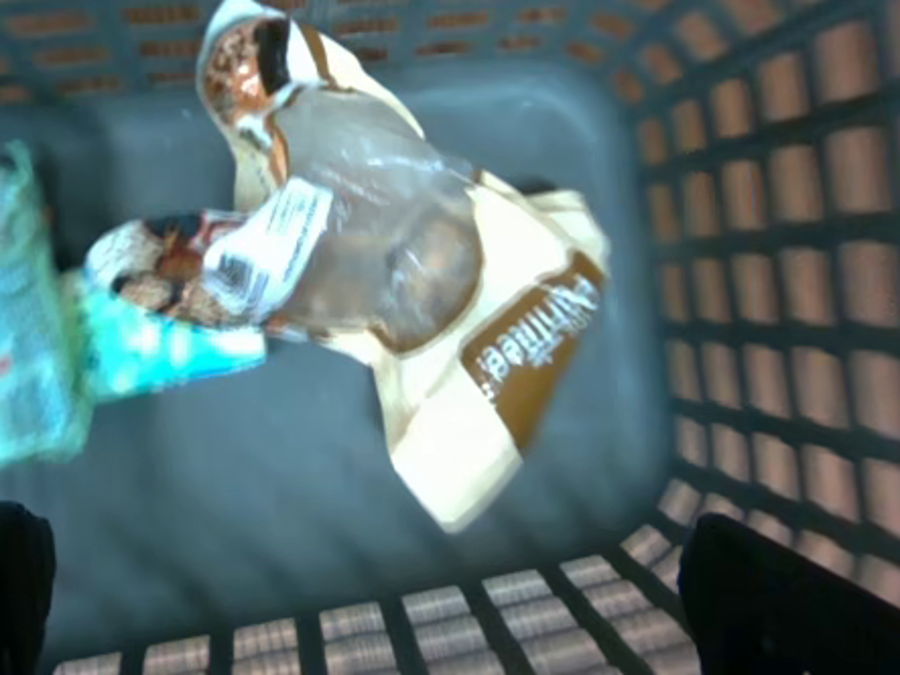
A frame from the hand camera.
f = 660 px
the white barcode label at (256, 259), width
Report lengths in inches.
1.0 in

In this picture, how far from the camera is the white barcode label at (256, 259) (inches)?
8.7 in

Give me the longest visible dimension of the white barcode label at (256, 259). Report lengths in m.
0.049 m

